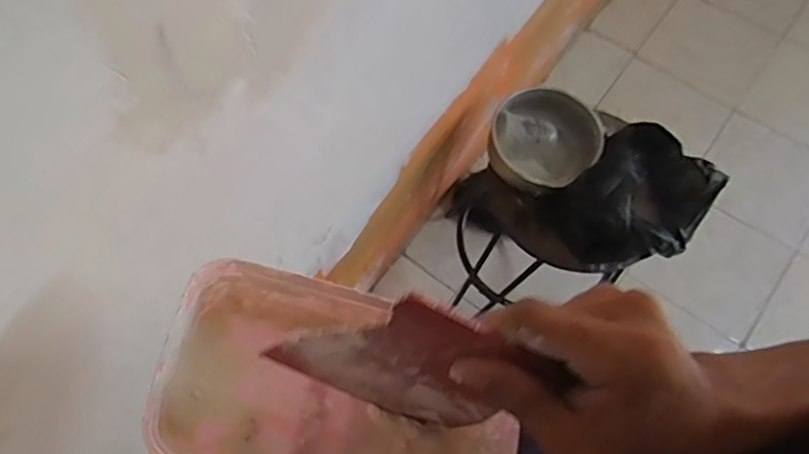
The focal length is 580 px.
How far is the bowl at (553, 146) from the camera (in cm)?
102.9
